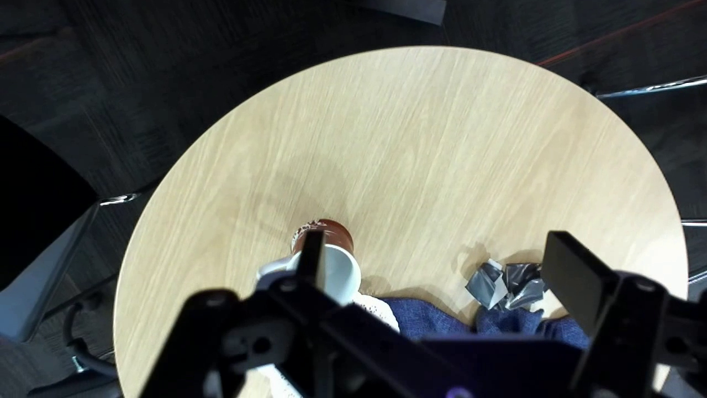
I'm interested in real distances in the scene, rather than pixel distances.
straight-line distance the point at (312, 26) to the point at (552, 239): 117.5 centimetres.
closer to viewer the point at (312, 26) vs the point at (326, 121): The point at (326, 121).
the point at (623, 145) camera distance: 59.4 centimetres.
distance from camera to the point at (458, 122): 55.8 centimetres.
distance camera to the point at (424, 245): 60.4 centimetres.
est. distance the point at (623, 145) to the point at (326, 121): 43.5 centimetres.
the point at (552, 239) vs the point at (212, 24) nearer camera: The point at (552, 239).
